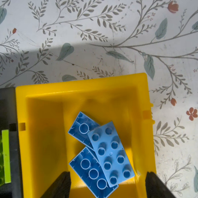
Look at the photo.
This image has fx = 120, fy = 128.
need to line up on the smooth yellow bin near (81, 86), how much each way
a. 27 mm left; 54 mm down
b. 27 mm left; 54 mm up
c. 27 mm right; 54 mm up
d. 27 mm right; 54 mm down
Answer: b
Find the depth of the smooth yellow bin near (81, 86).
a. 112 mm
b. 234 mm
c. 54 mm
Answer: a
